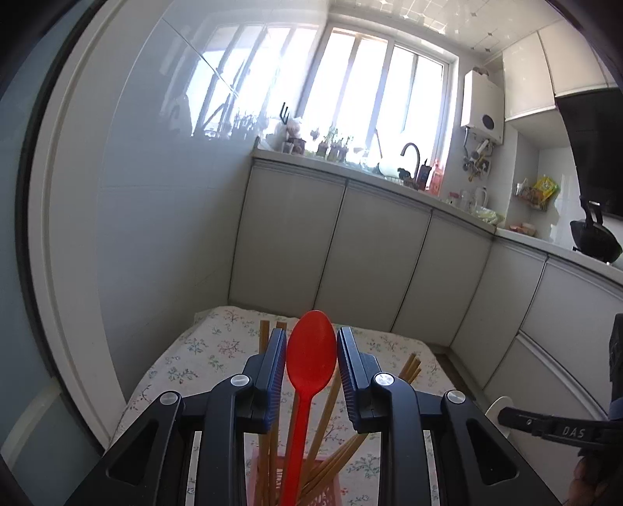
[INFO] shallower of pixel (303, 404) and pixel (423, 166): pixel (303, 404)
[INFO] pixel (174, 257) → pixel (165, 201) length (inches): 6.2
[INFO] camera depth of pixel (212, 419) (inches): 2.2
[INFO] pixel (403, 135) distance from lens (inches): 56.9
[INFO] deeper of pixel (165, 201) and pixel (394, 256): pixel (394, 256)
